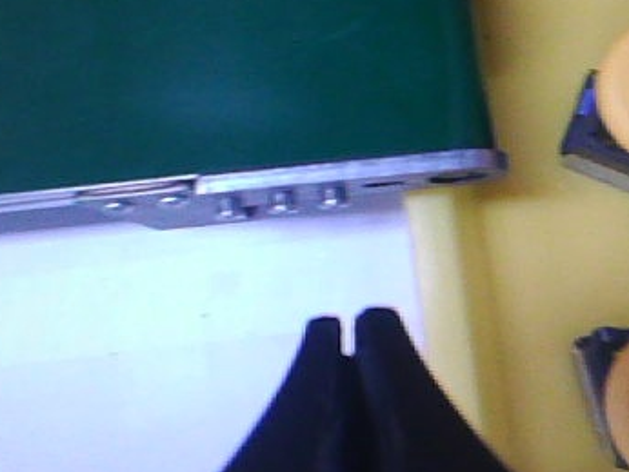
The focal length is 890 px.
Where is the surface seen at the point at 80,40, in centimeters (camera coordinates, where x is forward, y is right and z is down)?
(24.2, -6.4, -5.3)

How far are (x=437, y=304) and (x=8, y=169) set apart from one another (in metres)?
0.124

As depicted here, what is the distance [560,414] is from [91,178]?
15.8 cm

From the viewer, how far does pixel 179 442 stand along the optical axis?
11.81 inches

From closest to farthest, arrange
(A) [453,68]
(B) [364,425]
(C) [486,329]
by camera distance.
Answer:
(B) [364,425] < (A) [453,68] < (C) [486,329]

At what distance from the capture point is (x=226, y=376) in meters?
0.300

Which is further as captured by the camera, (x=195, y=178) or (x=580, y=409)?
(x=580, y=409)

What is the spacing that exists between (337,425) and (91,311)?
0.233 m

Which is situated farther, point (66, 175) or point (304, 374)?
point (66, 175)

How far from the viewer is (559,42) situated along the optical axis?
0.955 ft

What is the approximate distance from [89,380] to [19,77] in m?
0.110

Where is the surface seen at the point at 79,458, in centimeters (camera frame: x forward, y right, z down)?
(30.4, -7.6, 7.1)

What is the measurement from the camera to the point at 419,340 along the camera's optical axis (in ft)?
0.948

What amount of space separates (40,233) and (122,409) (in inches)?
2.61

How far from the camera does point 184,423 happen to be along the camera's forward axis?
30.0 cm

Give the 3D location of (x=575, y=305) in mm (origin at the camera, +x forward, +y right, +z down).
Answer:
(284, 82, 22)

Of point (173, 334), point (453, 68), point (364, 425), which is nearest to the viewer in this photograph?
point (364, 425)

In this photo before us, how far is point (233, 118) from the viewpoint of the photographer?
23.5 cm

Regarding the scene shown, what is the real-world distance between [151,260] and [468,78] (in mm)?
133

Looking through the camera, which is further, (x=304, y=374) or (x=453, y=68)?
(x=453, y=68)

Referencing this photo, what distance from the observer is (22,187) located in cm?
24.1

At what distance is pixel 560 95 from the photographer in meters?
0.289

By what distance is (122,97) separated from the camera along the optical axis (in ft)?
0.785
